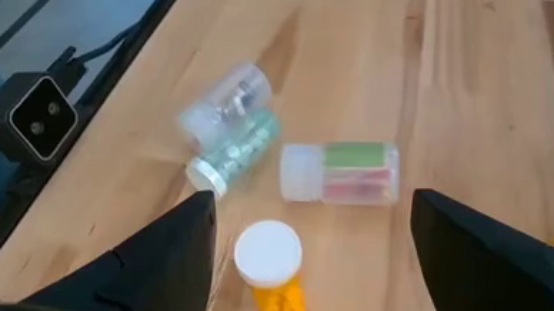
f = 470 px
sideways alignment to the green bottle at pixel (340, 173):
2.1cm to the right
finger-to-orange bottle at pixel (272, 278) gap:
7.2cm
the green bottle at pixel (340, 173) along-axis distance ahead of gripper:
12.1cm
